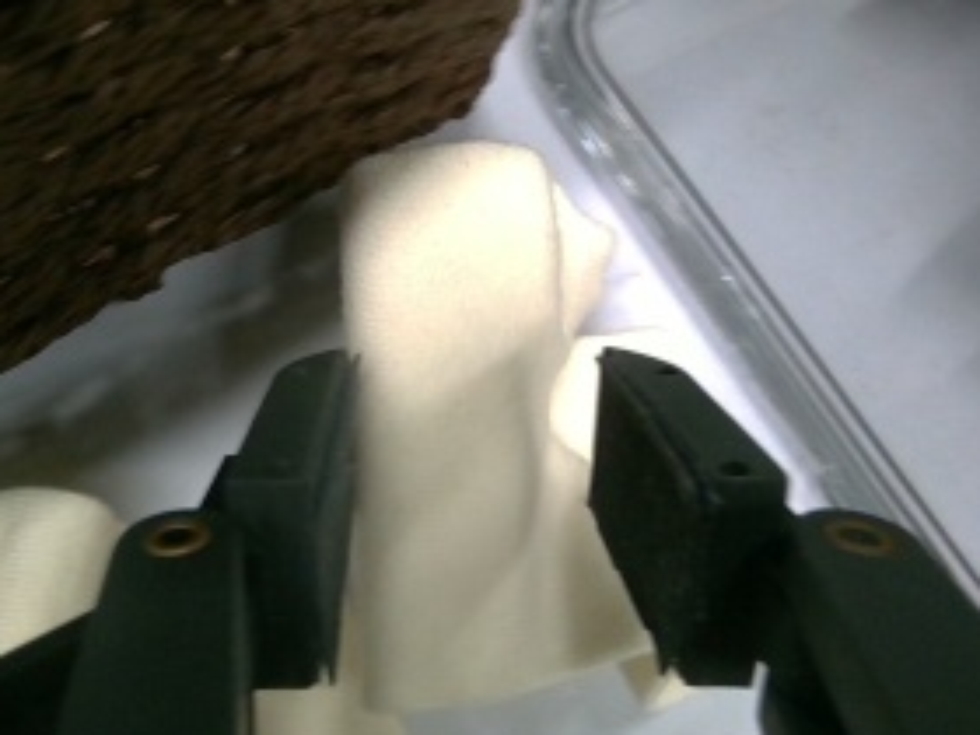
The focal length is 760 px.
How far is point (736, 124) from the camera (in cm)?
17.9
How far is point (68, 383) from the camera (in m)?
0.136
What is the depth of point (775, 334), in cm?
16.5
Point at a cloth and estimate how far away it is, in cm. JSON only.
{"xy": [488, 589], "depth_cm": 10.7}
